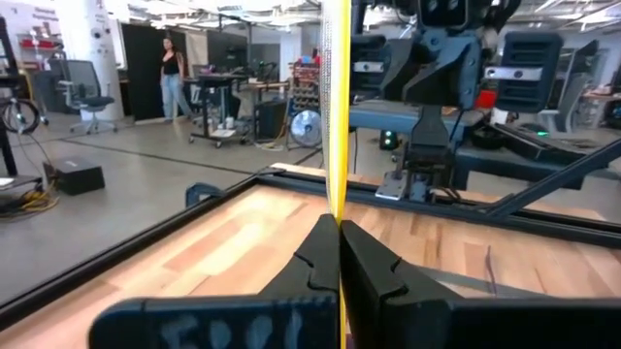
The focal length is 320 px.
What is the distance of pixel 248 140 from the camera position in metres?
4.328

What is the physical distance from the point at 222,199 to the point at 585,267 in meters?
0.613

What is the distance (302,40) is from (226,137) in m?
1.962

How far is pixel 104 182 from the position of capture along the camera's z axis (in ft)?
9.279

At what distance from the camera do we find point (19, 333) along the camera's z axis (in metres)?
0.313

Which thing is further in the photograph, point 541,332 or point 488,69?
point 488,69

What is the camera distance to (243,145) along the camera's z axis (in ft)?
13.853

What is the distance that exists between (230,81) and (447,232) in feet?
13.622

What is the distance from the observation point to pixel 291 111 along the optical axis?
15.085 ft

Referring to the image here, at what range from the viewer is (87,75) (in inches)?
171.10

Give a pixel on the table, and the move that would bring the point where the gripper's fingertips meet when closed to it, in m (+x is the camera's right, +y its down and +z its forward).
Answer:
(221,77), offset (-1.190, -1.313, 3.930)

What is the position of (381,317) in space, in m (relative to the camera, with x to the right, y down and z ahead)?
(0.013, 0.028, 0.062)

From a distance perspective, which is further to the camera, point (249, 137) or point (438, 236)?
point (249, 137)

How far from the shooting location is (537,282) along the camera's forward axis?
42.1cm

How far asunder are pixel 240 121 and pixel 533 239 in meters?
4.239

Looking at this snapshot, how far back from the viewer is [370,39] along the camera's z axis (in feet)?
1.038

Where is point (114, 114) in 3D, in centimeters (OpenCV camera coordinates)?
(-303.6, -95.8, 477.3)

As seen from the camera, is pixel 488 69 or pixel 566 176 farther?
pixel 566 176
